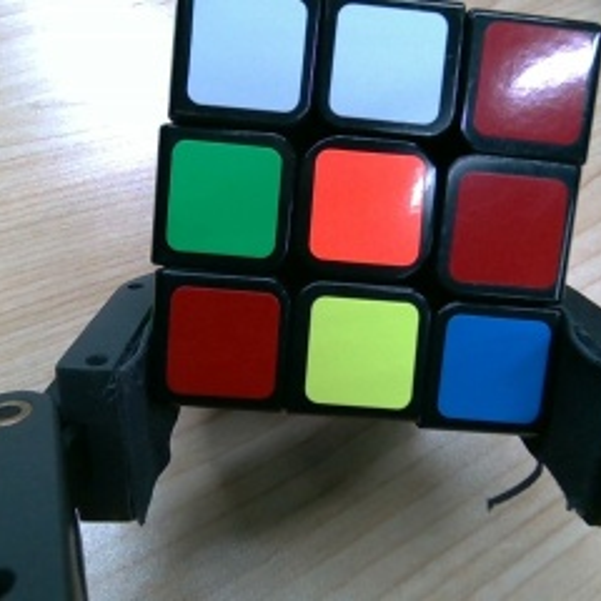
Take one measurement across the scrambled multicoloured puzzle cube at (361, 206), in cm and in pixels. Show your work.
Physical span: about 5.7 cm
Edge pixels: (158, 188), (570, 226)
Span in the image = sqrt((570 - 158)^2 + (226 - 188)^2) = 414 px
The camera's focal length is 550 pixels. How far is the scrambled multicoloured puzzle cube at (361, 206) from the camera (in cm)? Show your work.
Depth = focal length * physical span / span in the image = 550 * 5.7 / 414 = 7.6 cm
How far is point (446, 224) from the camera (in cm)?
7.5
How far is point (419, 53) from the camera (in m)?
0.072
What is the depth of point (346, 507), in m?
0.110
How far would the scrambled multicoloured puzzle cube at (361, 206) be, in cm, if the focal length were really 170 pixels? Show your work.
Depth = focal length * physical span / span in the image = 170 * 5.7 / 414 = 2.3 cm
